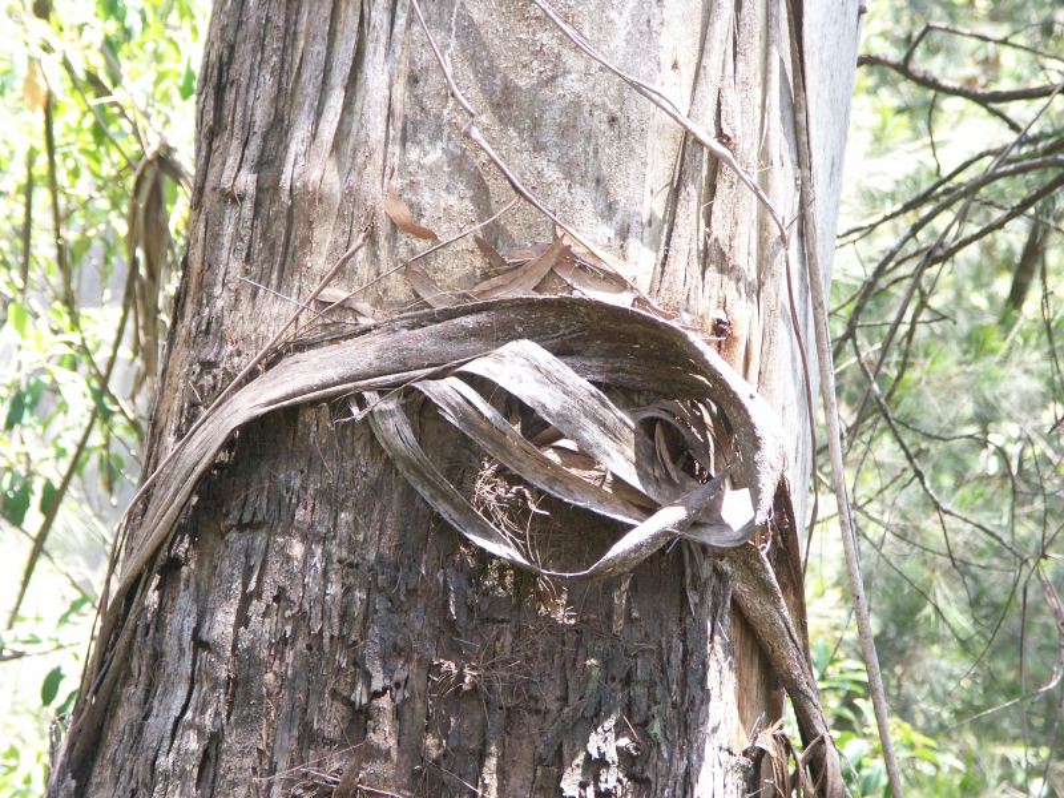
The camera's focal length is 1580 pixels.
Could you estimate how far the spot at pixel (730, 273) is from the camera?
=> The spot at pixel (730, 273) sits about 69.7 inches away.
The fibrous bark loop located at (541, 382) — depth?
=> Close to 63.2 inches.
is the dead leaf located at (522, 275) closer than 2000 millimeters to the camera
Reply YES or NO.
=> YES
